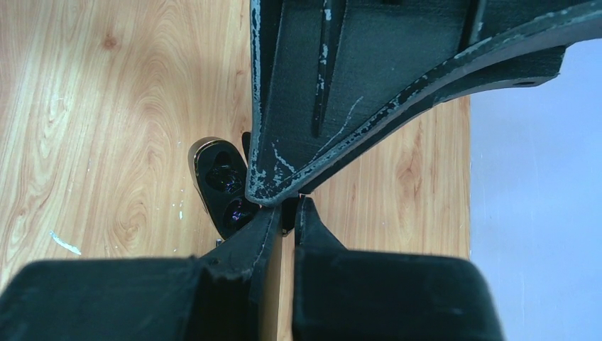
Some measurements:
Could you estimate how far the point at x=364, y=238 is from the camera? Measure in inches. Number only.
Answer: 17.4
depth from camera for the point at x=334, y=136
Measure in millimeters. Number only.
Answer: 99
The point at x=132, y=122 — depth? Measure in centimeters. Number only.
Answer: 32.4
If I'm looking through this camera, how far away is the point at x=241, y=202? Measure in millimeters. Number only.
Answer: 135
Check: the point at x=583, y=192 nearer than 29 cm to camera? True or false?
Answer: false
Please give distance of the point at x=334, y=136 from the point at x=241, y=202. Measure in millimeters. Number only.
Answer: 57
